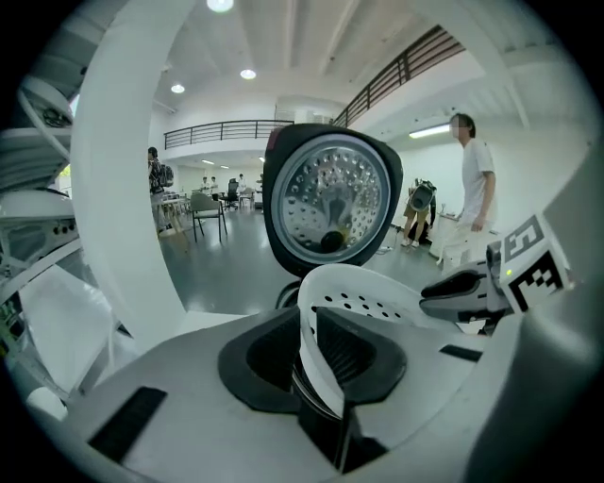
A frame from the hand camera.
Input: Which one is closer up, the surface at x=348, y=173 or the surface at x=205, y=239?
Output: surface at x=348, y=173
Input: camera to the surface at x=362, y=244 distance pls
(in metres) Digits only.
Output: 0.29
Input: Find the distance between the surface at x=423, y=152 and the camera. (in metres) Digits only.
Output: 2.30
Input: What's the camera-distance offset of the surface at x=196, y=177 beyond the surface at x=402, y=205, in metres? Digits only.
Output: 1.37
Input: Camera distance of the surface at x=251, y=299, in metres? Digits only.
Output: 1.19
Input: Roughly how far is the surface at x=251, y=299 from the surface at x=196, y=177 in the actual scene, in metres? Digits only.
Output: 5.83
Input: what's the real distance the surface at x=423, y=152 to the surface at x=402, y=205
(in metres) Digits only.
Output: 1.36
